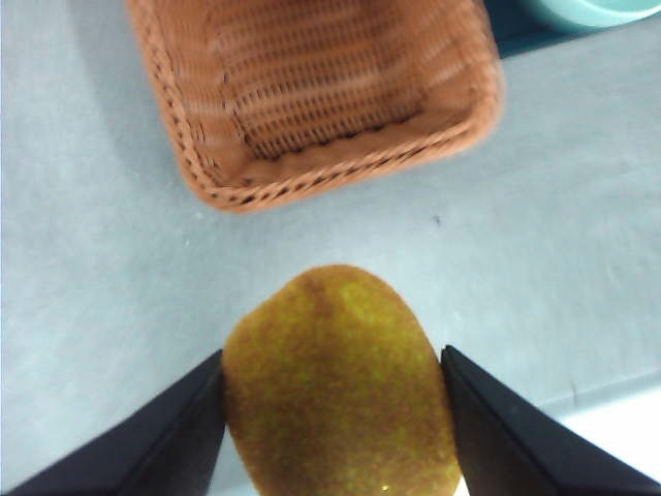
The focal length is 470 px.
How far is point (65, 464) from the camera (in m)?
0.07
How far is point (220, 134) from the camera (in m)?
0.31
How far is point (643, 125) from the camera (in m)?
0.34
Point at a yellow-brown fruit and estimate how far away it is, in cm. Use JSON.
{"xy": [341, 388], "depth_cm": 10.2}
